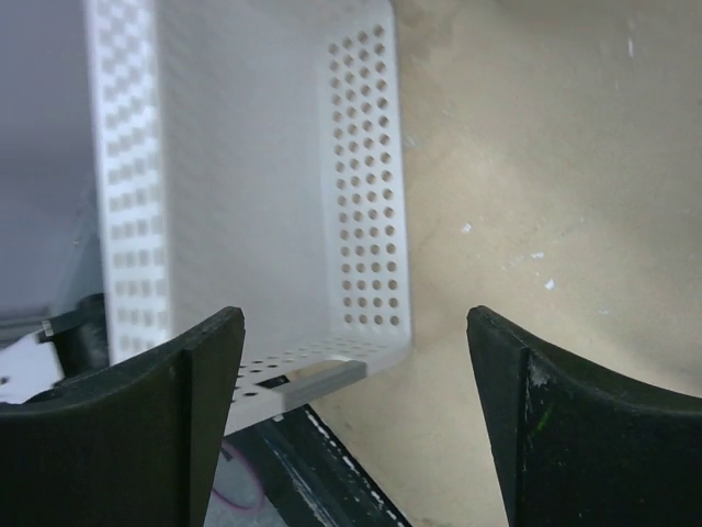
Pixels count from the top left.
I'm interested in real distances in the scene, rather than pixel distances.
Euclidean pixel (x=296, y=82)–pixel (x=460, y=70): 135 mm.
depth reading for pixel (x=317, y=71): 387 mm.
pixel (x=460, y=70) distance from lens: 322 mm.
